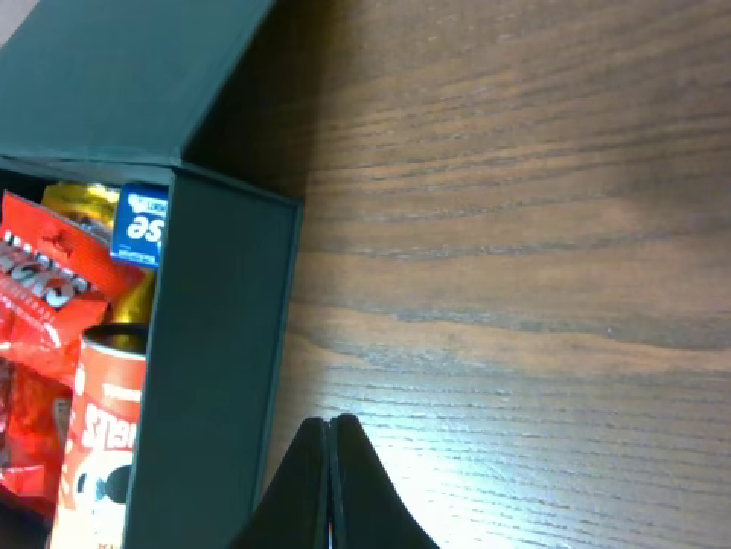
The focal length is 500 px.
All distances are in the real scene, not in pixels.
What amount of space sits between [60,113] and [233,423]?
0.530 ft

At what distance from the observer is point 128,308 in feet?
0.800

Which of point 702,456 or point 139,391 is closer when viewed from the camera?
point 702,456

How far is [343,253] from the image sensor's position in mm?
228

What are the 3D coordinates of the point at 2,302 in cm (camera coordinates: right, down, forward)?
(-18.9, 1.5, 24.0)

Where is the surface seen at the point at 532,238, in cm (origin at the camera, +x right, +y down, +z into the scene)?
(6.3, -1.4, 19.4)

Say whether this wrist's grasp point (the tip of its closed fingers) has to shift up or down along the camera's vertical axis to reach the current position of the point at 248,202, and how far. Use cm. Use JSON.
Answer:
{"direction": "up", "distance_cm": 6.5}

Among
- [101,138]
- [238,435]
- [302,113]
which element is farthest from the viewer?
[302,113]

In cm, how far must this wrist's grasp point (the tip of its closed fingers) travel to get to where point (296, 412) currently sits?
14.6

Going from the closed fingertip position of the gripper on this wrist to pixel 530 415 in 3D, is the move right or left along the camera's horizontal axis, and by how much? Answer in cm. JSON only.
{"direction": "right", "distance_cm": 7.0}

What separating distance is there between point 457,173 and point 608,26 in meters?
0.073

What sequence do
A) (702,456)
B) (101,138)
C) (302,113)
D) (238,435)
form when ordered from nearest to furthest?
(702,456) < (101,138) < (238,435) < (302,113)

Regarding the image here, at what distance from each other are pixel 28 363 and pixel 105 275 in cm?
5.9

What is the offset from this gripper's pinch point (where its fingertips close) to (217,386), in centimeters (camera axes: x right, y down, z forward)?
(-5.4, 1.3, 10.9)

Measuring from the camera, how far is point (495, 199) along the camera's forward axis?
0.658 feet

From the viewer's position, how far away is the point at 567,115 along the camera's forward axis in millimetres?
191

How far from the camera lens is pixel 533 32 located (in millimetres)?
197

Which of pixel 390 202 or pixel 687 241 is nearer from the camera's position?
pixel 687 241

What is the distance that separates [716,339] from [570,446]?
59 millimetres

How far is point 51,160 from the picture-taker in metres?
0.208

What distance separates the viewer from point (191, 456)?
0.196 metres

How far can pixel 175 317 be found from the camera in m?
0.179

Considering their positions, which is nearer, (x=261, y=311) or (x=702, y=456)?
(x=702, y=456)

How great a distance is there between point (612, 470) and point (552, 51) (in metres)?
0.155

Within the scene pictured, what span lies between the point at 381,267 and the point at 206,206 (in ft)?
0.260

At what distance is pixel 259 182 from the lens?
0.249 m

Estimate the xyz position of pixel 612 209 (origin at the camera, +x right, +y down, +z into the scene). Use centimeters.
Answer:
(8.8, -2.3, 18.3)
